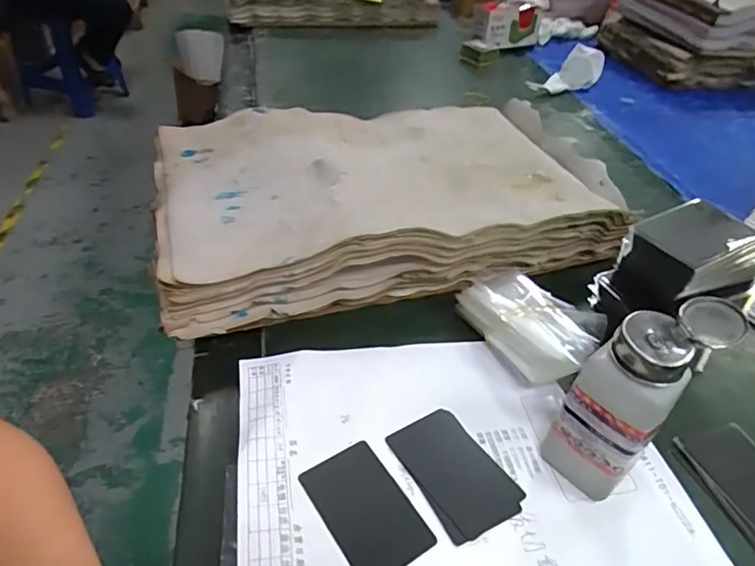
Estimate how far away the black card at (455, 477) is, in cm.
37.2
